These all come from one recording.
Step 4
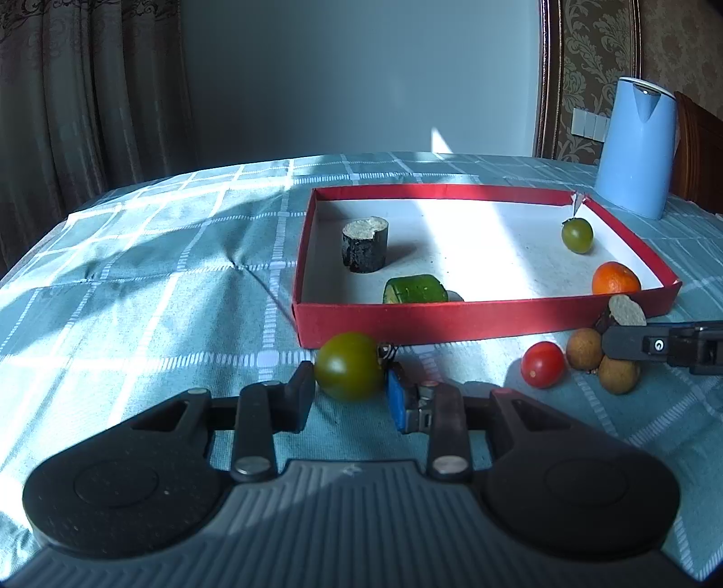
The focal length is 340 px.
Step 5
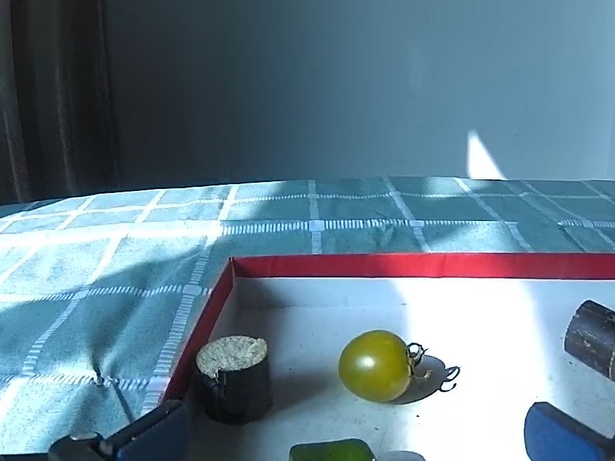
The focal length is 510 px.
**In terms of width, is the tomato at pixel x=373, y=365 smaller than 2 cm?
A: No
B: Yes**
A

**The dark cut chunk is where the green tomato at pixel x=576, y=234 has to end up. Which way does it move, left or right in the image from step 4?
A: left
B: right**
A

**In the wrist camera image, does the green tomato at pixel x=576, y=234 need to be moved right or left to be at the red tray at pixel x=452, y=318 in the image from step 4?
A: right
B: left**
B

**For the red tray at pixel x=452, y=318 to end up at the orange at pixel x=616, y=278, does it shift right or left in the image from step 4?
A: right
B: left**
A

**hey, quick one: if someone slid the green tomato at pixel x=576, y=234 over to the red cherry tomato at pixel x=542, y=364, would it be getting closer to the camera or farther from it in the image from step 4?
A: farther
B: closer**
B

